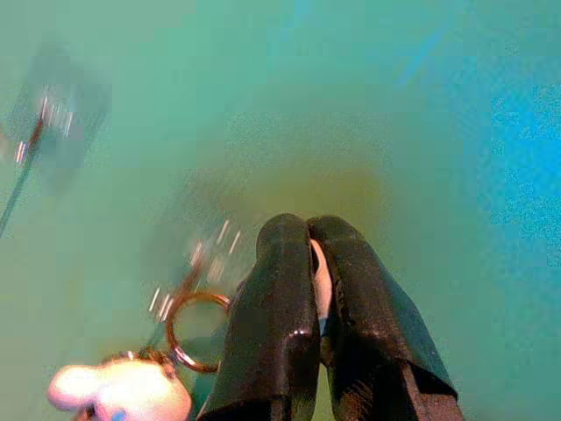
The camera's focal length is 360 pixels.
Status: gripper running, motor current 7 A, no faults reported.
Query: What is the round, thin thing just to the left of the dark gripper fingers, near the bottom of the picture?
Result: A metal ring
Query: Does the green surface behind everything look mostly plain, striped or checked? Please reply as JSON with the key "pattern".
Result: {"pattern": "plain"}
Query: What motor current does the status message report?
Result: 7 A
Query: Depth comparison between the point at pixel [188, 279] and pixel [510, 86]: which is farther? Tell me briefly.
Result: The point at pixel [188, 279] is the farther one.
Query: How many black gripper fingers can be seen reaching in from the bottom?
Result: Two
